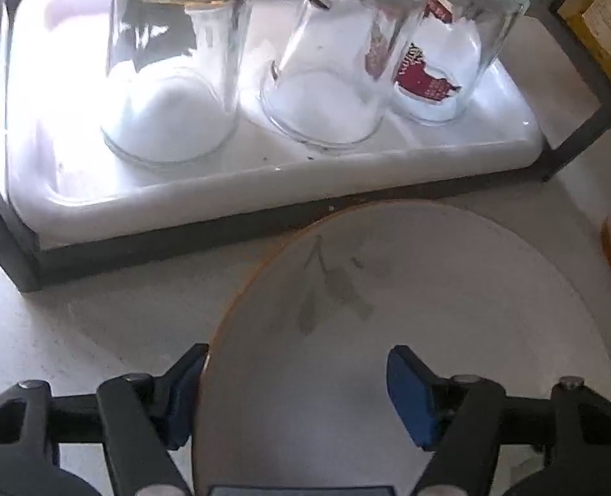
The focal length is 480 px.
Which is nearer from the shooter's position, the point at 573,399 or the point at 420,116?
the point at 573,399

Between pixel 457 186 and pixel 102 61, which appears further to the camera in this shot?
pixel 457 186

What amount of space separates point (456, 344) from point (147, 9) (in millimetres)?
172

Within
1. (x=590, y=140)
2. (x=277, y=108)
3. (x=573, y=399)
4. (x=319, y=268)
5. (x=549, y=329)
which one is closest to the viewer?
(x=573, y=399)

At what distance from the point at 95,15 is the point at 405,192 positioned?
18.5 centimetres

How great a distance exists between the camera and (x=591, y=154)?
0.999 feet

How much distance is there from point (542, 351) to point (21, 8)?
295 mm

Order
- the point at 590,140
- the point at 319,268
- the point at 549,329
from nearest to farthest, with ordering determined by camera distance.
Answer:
1. the point at 319,268
2. the point at 549,329
3. the point at 590,140

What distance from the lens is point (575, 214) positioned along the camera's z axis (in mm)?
268

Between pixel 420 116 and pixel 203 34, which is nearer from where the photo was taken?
pixel 203 34

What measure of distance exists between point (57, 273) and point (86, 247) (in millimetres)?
15

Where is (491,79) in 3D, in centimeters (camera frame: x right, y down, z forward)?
(11.4, -10.3, 26.6)

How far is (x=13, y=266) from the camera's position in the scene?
13.8cm

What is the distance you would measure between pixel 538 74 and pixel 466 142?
0.17 m

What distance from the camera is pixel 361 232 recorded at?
0.17m

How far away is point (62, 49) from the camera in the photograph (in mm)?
198

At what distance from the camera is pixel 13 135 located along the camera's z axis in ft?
0.53

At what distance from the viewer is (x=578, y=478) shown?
0.06m

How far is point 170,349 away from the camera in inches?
6.56

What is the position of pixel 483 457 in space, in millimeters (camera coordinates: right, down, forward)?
(29, 34, 69)

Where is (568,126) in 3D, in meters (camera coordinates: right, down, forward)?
(0.195, -0.090, 0.309)

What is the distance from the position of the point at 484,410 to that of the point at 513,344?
0.12m

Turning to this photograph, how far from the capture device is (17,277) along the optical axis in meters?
0.14
